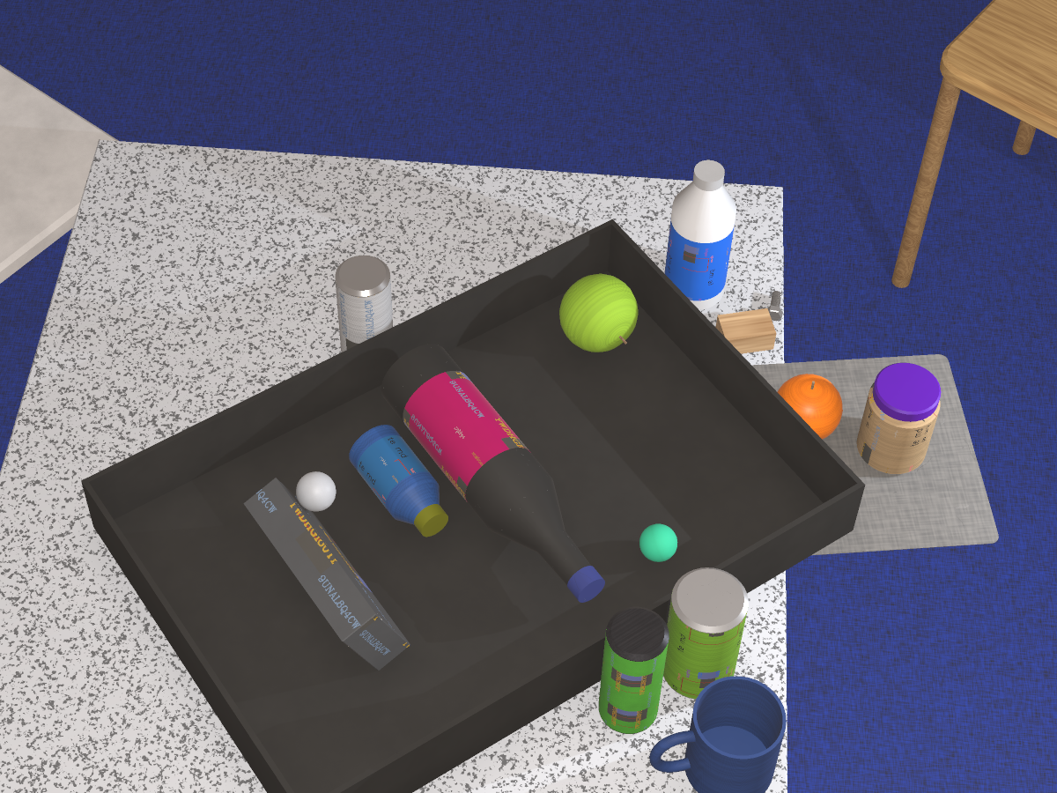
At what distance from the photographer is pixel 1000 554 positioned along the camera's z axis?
9.096ft

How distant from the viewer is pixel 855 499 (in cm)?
182.5

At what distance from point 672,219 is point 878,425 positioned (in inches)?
11.69

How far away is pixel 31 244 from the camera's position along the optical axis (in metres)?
2.480

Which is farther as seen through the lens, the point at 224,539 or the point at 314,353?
the point at 314,353

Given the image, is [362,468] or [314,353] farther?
[314,353]

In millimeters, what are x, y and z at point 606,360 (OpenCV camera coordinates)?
(79, -36, 1992)

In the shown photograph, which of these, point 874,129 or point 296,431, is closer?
point 296,431

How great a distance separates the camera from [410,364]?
188.8cm

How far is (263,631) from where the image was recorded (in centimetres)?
178.7

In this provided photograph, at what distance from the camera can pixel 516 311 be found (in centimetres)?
201.8

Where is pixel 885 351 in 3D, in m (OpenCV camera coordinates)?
(0.545, -0.069, 2.998)

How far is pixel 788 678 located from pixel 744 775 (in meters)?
1.007

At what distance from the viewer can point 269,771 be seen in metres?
1.633

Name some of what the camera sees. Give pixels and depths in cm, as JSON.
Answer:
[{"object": "ball", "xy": [658, 543], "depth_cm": 181.8}]

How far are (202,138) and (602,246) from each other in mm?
1391

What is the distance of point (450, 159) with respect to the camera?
322.8 centimetres

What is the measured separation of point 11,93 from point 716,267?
113.2cm
